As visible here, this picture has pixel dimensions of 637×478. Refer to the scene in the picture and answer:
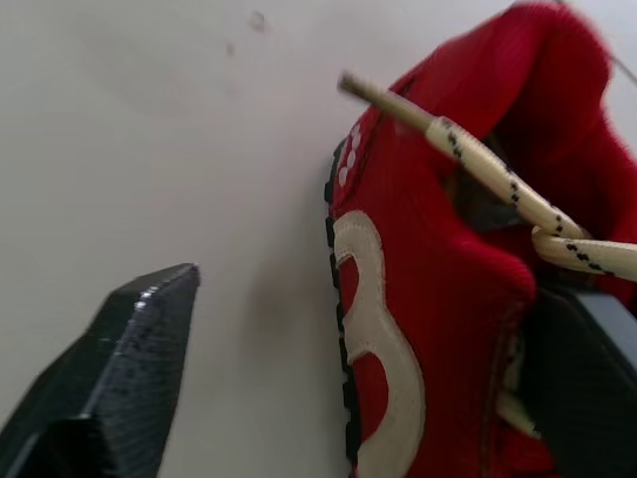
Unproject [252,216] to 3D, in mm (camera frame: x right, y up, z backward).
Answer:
(-18, 6, -125)

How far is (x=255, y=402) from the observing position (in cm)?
10.9

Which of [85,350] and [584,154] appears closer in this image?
[85,350]

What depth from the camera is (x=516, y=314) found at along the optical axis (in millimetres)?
76

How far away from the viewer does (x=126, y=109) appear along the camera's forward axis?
0.124 m

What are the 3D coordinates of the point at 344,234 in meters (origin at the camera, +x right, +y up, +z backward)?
(0.007, 0.001, -0.120)

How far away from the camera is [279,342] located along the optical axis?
0.117m

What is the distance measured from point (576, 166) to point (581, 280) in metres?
0.025

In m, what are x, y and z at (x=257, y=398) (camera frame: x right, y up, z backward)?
(-0.015, -0.038, -0.109)

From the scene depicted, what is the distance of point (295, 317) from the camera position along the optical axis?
0.120 meters

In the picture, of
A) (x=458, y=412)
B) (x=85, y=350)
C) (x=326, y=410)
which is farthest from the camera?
(x=326, y=410)

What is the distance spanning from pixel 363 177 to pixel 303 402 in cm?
5.7

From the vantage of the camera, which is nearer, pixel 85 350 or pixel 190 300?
pixel 85 350

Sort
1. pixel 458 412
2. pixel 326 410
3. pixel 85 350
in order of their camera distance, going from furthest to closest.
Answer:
1. pixel 326 410
2. pixel 458 412
3. pixel 85 350

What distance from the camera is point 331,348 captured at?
12.1cm

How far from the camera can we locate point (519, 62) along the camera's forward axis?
0.085 metres

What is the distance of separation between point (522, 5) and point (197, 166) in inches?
3.31

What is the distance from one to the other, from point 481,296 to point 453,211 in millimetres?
16

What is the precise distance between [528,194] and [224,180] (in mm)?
77

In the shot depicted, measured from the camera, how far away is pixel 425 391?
0.296ft

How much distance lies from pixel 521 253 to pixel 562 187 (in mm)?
20

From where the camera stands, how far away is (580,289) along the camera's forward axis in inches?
2.99
